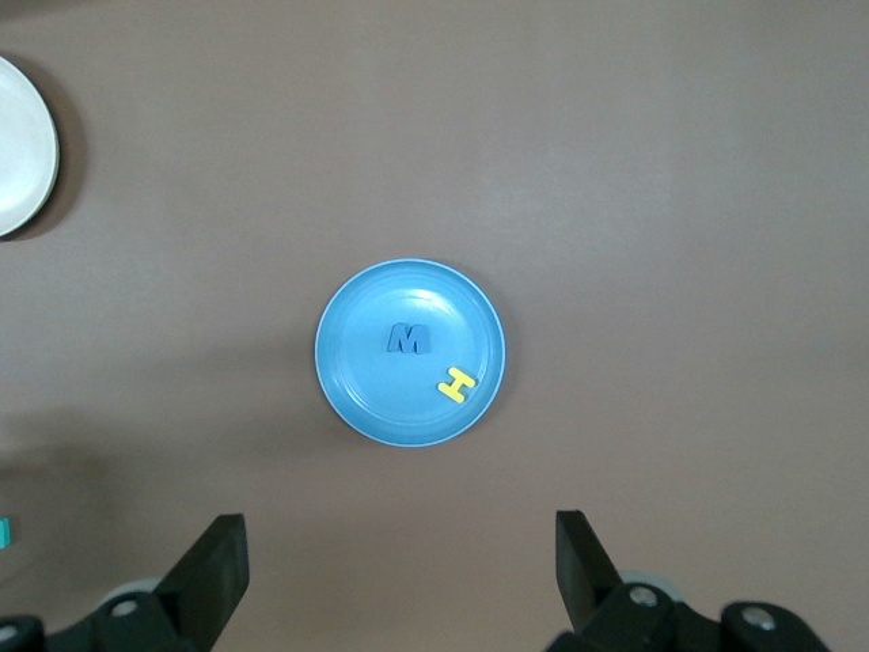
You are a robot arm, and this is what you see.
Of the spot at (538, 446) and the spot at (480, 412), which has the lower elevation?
The spot at (538, 446) is lower.

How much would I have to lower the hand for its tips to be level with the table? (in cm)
I'd estimate 40.5 cm.

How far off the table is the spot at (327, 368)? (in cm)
It's 1.8 cm up.

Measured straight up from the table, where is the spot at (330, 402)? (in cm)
Its height is 2.6 cm.

